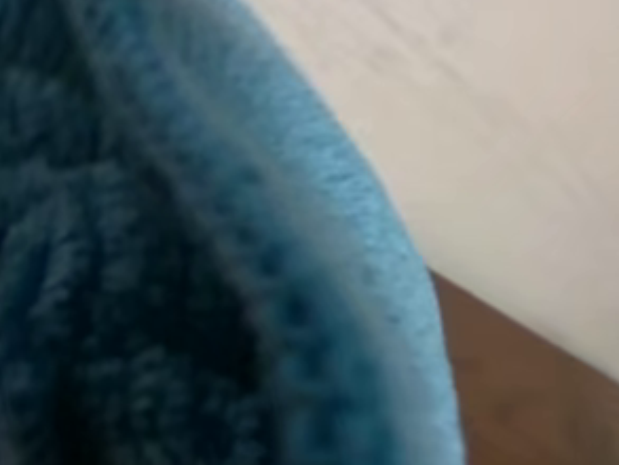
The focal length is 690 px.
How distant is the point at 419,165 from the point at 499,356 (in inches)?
9.71

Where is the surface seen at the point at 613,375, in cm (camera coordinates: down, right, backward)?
(18.0, 38.4, -85.4)

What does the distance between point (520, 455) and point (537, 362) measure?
0.405 ft

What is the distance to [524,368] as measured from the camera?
27.95 inches

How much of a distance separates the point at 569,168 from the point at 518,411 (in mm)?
263

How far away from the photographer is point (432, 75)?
0.460 m

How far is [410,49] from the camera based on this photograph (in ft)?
1.450

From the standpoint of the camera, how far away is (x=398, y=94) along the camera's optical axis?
0.477 meters

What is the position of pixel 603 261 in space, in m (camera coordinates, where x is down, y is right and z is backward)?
(0.027, 0.280, -0.643)

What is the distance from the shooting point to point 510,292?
2.298 ft

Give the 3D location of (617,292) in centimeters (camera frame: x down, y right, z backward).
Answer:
(6.2, 31.6, -69.0)

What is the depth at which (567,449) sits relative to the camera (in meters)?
0.713

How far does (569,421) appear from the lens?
74.0cm

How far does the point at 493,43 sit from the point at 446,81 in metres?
0.042

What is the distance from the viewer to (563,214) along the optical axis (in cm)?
58.6

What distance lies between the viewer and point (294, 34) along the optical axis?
0.436 m

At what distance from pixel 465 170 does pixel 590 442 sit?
405 mm
